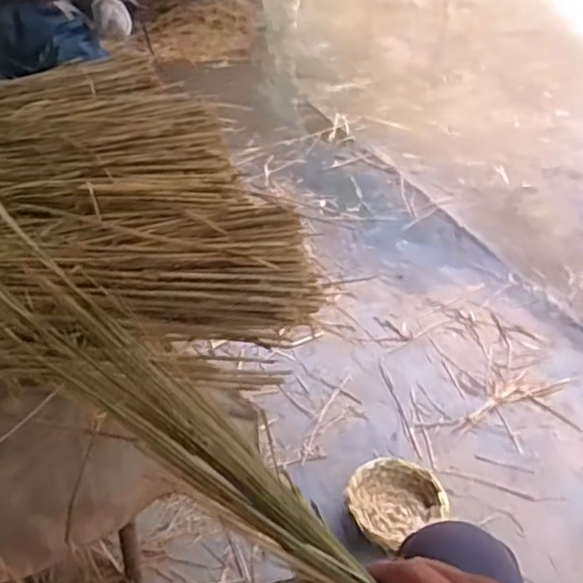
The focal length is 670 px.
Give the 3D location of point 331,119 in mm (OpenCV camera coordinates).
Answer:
(155, -656, 2590)

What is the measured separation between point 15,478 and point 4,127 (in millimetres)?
502

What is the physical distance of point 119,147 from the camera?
3.082 feet

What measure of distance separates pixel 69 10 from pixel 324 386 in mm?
1167

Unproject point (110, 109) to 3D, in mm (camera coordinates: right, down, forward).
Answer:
(-268, -270, 1003)

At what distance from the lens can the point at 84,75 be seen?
1.129 meters

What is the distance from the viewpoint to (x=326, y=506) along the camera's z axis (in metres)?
1.249

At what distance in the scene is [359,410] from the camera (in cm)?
142.6

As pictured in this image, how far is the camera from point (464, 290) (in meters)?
1.743

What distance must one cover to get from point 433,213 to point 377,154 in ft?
1.279

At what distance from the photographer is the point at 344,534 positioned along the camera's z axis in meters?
1.217

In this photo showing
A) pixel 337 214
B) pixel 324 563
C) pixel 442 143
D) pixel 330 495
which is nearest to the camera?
pixel 324 563

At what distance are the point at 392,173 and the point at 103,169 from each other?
1.458 meters

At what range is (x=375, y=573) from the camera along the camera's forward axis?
40.8 cm

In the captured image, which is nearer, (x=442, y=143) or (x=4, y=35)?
(x=4, y=35)

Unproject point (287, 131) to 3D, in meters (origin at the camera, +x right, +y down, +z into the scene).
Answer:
(-0.013, -0.568, 2.404)

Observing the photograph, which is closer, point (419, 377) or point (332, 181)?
point (419, 377)

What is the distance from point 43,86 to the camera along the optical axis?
3.669 ft

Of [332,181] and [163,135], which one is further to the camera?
[332,181]

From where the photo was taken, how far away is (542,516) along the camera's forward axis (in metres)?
1.228

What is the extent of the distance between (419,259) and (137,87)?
3.186 feet

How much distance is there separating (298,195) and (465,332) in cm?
72.8

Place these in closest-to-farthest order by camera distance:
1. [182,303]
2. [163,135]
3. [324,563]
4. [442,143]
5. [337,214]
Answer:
[324,563] → [182,303] → [163,135] → [337,214] → [442,143]
